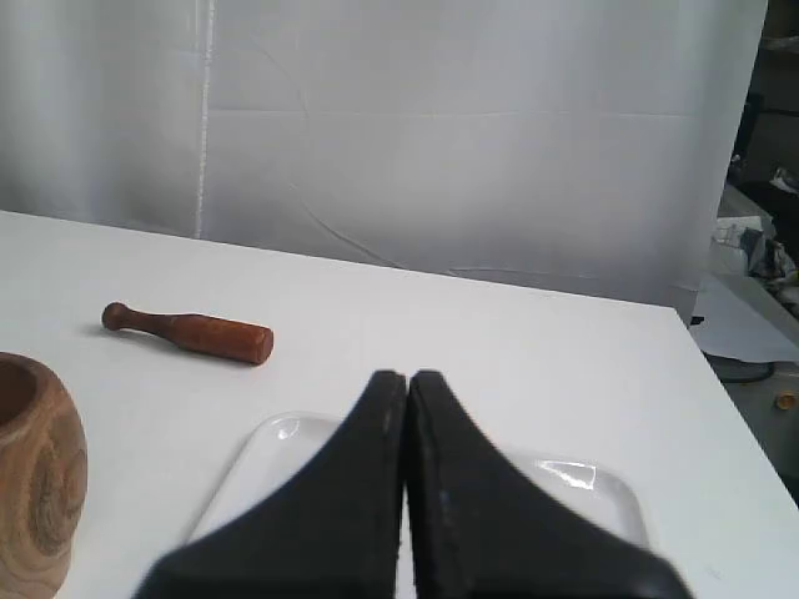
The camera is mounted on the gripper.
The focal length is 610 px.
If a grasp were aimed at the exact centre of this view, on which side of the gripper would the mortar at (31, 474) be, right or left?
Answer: left
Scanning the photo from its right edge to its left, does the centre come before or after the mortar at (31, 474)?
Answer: before
